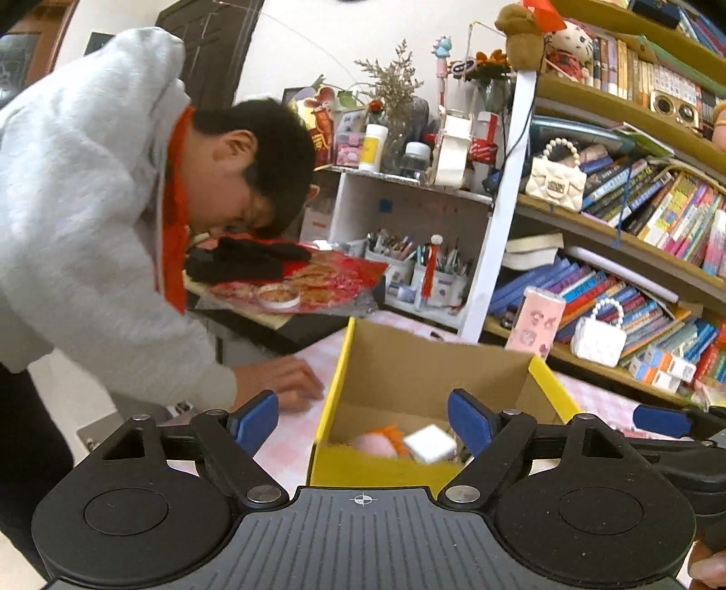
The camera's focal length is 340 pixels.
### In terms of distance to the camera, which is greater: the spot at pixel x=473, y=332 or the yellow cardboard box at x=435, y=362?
spot at pixel x=473, y=332

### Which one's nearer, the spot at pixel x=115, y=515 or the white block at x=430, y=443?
spot at pixel x=115, y=515

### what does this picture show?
A gripper's view of an open yellow box on a table, with a person bending over beside it and crowded bookshelves behind.

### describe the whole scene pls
An open yellow box with a few small items inside sits on a light pinkish table, just past the black gripper with blue pads. On the left, a person in a light grey hoodie leans over with a hand on the table. Behind are shelves full of books, small white handbags, pen holders and assorted decorations.

